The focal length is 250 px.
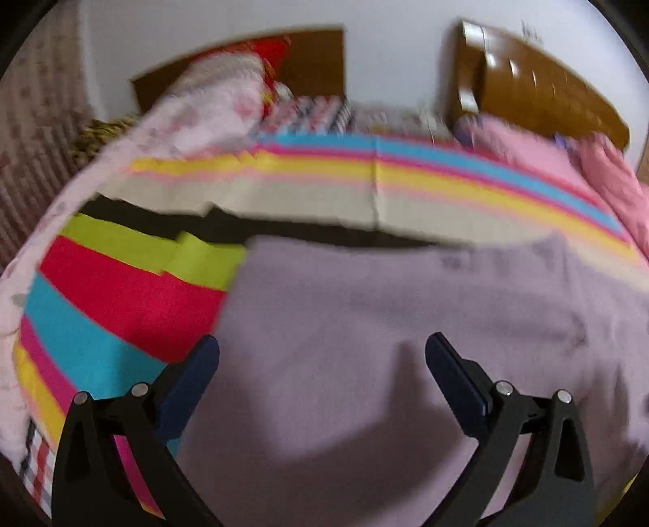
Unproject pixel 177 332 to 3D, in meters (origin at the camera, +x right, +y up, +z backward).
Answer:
(-0.103, -0.046, -0.153)

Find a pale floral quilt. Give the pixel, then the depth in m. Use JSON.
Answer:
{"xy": [195, 122], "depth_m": 0.783}

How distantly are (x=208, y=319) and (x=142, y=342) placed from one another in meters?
0.059

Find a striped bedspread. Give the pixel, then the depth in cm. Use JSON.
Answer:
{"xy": [122, 308], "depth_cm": 16.1}

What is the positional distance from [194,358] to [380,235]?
0.170m

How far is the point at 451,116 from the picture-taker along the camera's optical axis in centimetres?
109.1

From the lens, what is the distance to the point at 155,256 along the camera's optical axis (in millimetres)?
197

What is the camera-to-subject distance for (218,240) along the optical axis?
0.209 meters

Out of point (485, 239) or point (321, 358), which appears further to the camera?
point (485, 239)

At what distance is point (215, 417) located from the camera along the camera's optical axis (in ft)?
0.355

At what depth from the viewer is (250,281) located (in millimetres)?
157

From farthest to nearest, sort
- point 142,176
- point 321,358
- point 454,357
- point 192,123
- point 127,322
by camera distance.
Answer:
point 192,123 → point 142,176 → point 127,322 → point 321,358 → point 454,357

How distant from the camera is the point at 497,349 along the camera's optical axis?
13.5 centimetres

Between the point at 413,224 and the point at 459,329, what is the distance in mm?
108

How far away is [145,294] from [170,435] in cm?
15.7

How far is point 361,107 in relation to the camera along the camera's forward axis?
1172mm

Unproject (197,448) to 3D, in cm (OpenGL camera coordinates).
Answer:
(-6.7, -9.7, -9.6)

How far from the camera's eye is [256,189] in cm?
25.5

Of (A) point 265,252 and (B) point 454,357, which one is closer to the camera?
(B) point 454,357
